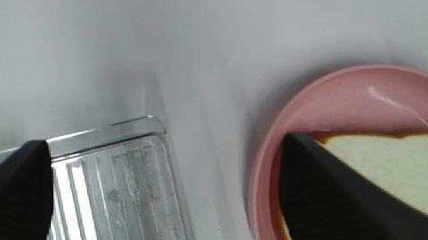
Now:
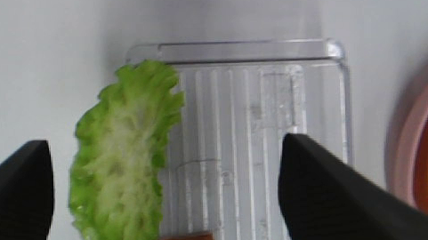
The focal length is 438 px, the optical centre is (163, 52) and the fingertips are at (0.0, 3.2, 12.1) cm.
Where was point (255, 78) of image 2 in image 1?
[107, 163]
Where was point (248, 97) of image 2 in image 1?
[104, 183]
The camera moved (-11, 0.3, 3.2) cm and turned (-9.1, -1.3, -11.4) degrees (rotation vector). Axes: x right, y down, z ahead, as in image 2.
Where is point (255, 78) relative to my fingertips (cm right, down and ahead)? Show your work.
In image 1: (107, 163)
Lens distortion: small
Without the rotation = (107, 163) rotated by (9.1, 1.3, 11.4) degrees = (105, 80)
Parallax in x = 105 − 255 = -150 px
Pixels from centre = 105 − 163 = -58 px
Depth = (focal length × move right − pixels from centre × move ahead) / parallax = (438 × (-11) − (-58) × 3.2) / (-150) = (-4818 − (-185.6)) / (-150) = -4632.4 / (-150) = 30.9 cm
Right of the camera = (x − centre x) × depth / focal length = (255 − 163) × 30.9 / 438 = 6.5 cm
Down from the camera = (y − centre y) × depth / focal length = (78 − 52) × 30.9 / 438 = 1.8 cm
Offset = (right, down, depth) − fingertips = (6.5, 1.8, 30.9) − (0.0, 3.2, 12.1) = (6.5, -1.4, 18.8) cm
Between the fingers? no
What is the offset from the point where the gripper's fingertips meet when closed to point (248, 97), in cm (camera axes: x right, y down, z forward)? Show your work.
In image 1: (104, 183)
Lens distortion: small
Without the rotation = (104, 183) rotated by (9.1, 1.3, 11.4) degrees = (99, 98)
Parallax in x = 99 − 248 = -149 px
Pixels from centre = 99 − 163 = -64 px
Depth = (focal length × move right − pixels from centre × move ahead) / parallax = (438 × (-11) − (-64) × 3.2) / (-149) = (-4818 − (-204.8)) / (-149) = -4613.2 / (-149) = 31.0 cm
Right of the camera = (x − centre x) × depth / focal length = (248 − 163) × 31.0 / 438 = 6.0 cm
Down from the camera = (y − centre y) × depth / focal length = (97 − 52) × 31.0 / 438 = 3.2 cm
Offset = (right, down, depth) − fingertips = (6.0, 3.2, 31.0) − (0.0, 3.2, 12.1) = (6.0, 0.0, 18.9) cm
Between the fingers? no
